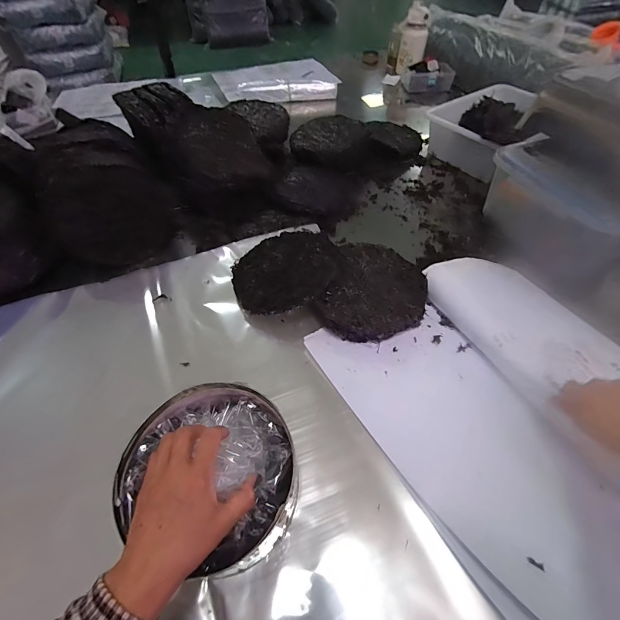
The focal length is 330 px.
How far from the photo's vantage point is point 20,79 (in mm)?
950

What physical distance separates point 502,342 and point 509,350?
0.01 metres

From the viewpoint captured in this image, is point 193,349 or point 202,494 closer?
point 202,494

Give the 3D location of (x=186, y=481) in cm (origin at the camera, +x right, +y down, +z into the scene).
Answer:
(-11.2, 15.6, 30.2)

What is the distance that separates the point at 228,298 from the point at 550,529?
0.56m

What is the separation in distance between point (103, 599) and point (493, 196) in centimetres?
89.2

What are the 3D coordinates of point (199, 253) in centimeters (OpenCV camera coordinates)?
(-23.0, -11.7, 68.9)

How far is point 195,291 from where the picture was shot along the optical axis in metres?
0.62

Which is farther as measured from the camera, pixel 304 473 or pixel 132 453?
pixel 304 473

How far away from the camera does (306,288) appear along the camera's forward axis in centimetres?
56.1

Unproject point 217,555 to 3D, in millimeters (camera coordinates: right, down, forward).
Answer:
(-89, 235, 319)

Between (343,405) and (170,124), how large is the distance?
0.67 metres

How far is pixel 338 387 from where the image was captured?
0.50m

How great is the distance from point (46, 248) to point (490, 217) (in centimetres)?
93.2

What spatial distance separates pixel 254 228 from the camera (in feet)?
2.41

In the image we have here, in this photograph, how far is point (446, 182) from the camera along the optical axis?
88.4 cm

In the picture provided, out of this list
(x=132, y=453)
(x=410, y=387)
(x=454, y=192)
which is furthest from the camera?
(x=454, y=192)

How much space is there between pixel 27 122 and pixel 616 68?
4.681ft

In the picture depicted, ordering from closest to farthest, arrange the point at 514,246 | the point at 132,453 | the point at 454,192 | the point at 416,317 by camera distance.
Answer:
the point at 132,453, the point at 416,317, the point at 514,246, the point at 454,192

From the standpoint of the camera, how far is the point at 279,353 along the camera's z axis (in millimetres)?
550

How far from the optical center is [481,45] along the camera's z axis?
45.22 inches

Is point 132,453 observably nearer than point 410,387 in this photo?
Yes

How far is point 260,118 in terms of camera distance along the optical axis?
3.031 ft
